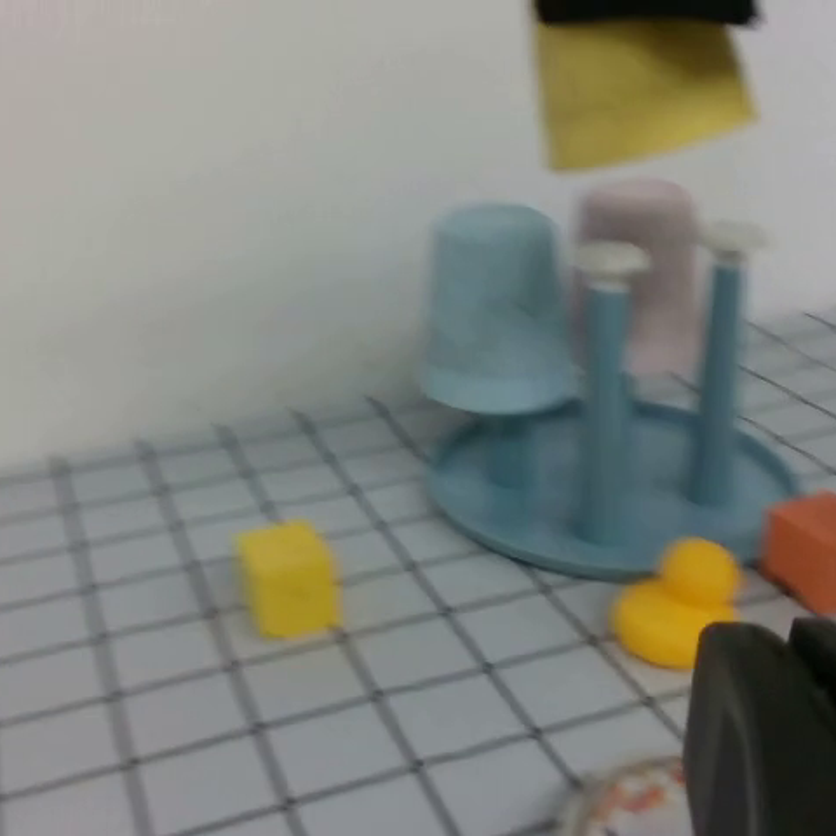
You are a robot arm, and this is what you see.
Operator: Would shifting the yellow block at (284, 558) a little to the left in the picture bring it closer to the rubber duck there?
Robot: no
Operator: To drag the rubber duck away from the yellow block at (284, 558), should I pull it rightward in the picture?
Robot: yes
